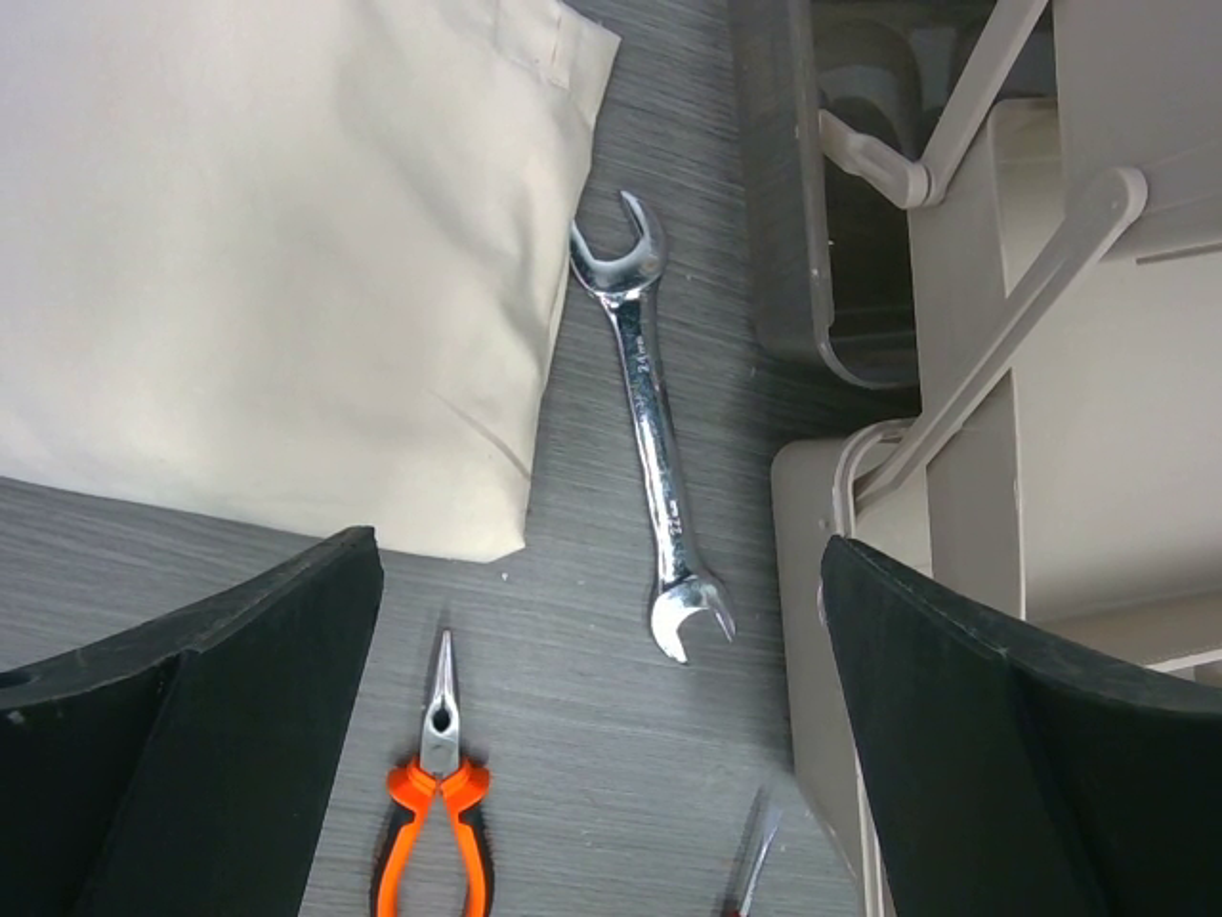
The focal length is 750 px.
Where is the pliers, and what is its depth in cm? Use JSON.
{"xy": [443, 772], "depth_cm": 34.2}
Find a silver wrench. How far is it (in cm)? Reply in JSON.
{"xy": [625, 281], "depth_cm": 34.9}
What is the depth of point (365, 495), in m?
0.311
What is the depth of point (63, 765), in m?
0.063
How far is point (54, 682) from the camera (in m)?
0.073
